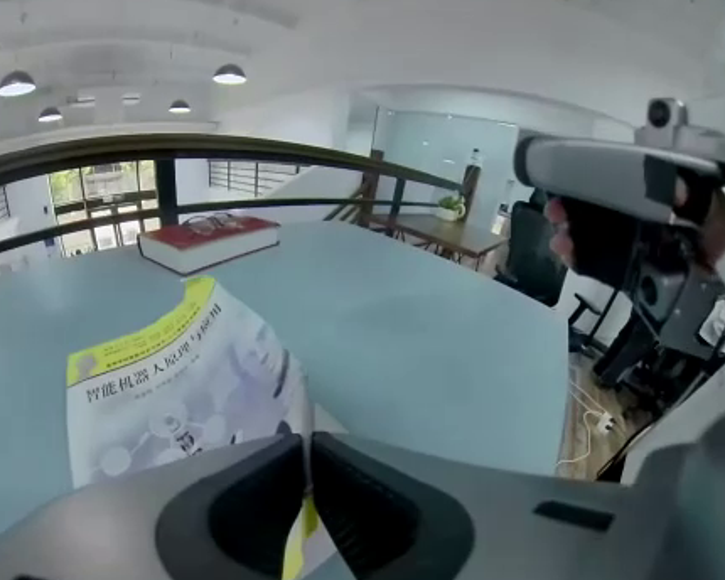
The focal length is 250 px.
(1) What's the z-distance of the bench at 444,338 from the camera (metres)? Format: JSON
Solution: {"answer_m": 0.366}
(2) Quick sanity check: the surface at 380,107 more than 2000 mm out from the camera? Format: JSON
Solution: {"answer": true}
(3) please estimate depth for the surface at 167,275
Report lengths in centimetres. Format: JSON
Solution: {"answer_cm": 35.8}
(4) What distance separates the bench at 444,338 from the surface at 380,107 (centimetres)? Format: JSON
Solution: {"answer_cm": 568.9}
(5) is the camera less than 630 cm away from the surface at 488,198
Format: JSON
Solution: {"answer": true}
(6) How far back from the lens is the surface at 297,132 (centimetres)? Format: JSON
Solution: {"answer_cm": 434.5}
